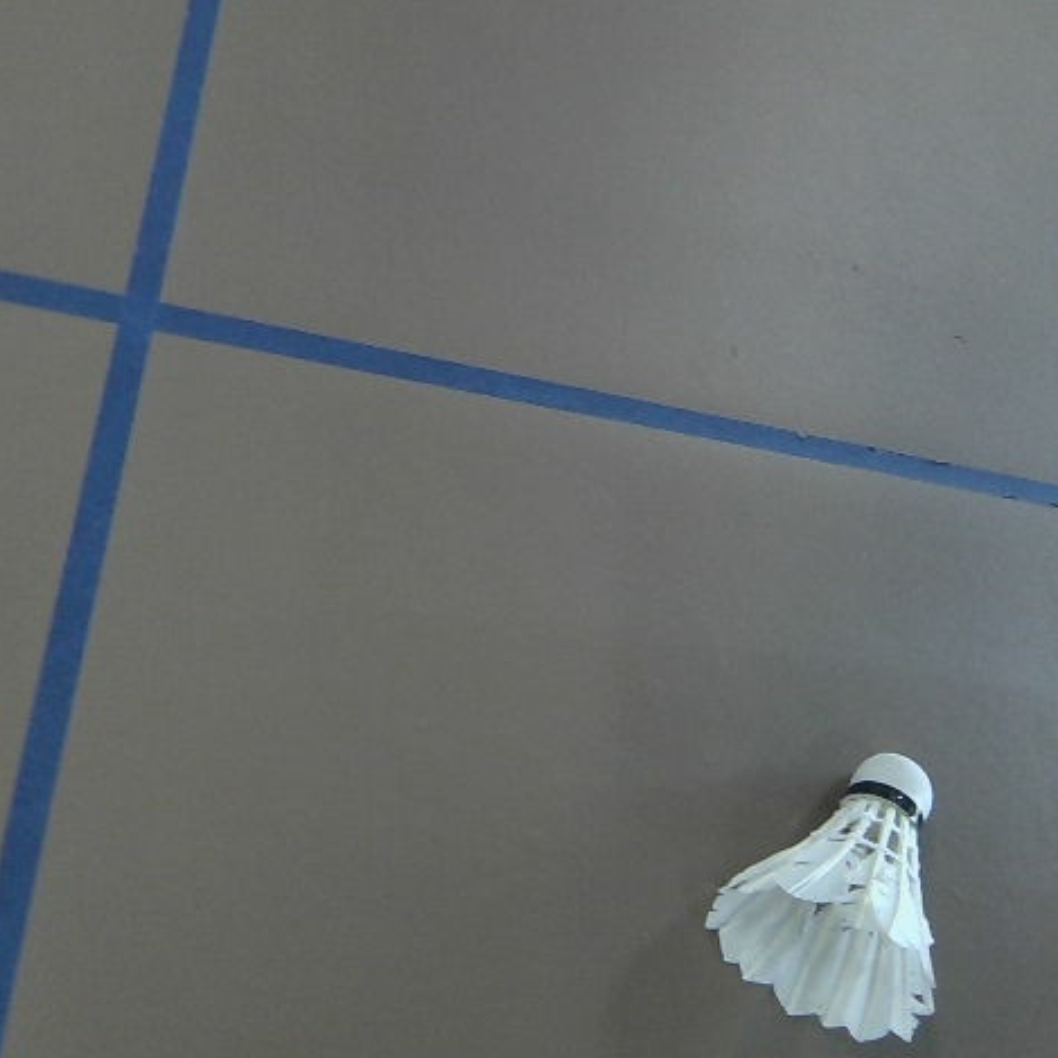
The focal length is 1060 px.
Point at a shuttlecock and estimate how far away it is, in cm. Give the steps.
Position in the image: (824, 957)
Opposite edges: (718, 897), (921, 897)
Size in the image = 921 − 718 = 203 px
Physical size ≈ 6.2 cm
Distance = focal length × physical size ÷ size in the image = 1060 × 6.2 ÷ 203 = 32.4 cm
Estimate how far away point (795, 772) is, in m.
0.369
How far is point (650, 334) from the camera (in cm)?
39.3
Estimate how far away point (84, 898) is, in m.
0.289
